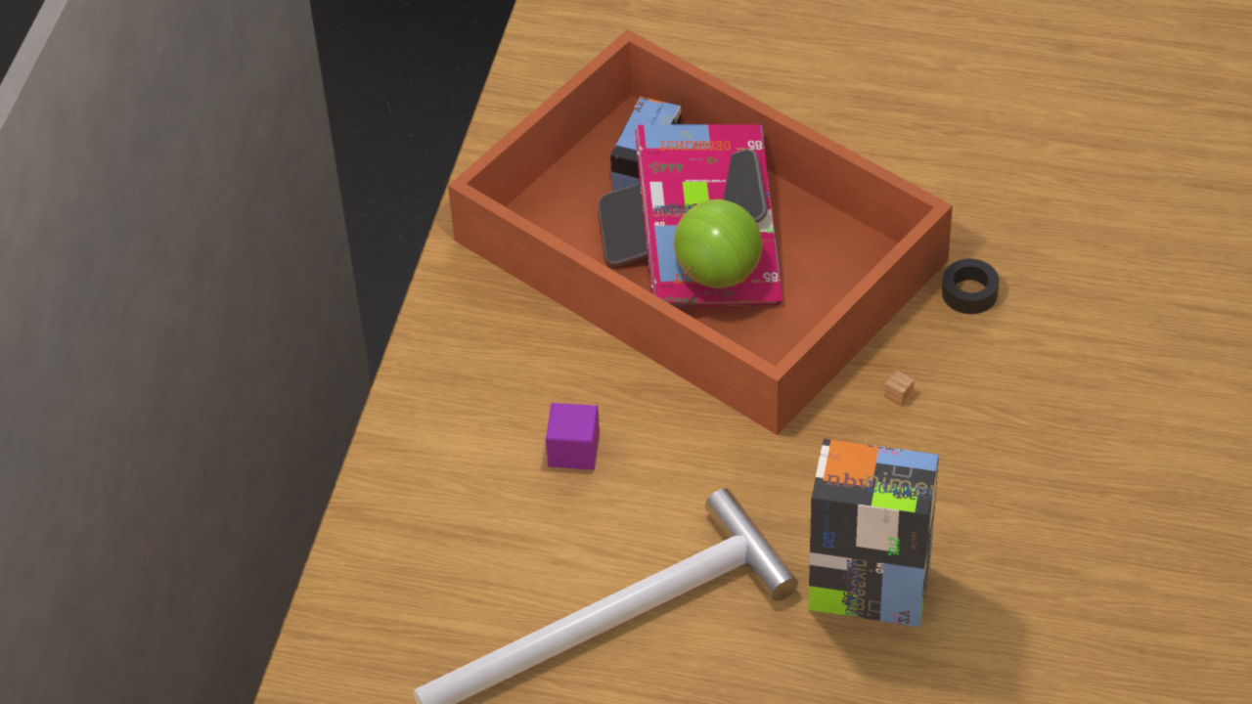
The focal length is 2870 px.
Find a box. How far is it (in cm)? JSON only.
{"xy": [871, 531], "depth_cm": 230.1}
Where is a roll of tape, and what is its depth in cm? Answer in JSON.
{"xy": [970, 273], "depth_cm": 262.7}
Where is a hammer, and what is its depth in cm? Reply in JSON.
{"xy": [627, 603], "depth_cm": 238.6}
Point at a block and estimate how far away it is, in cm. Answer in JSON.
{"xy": [899, 388], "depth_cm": 253.1}
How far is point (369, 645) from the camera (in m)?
2.396
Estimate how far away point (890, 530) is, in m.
2.295
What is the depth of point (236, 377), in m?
3.203
